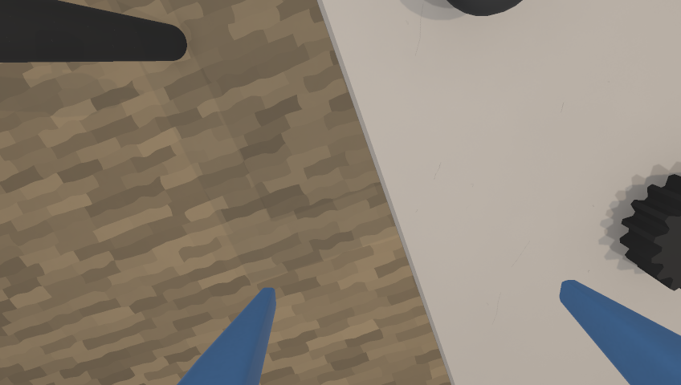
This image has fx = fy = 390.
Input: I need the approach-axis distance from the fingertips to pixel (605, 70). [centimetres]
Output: 9.5 centimetres
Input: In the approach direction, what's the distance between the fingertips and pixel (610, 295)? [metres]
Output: 0.096 metres
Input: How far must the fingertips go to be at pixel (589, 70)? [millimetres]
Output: 142 millimetres
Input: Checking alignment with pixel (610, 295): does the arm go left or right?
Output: right
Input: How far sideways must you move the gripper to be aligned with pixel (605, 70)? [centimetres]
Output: right: 9.9 centimetres
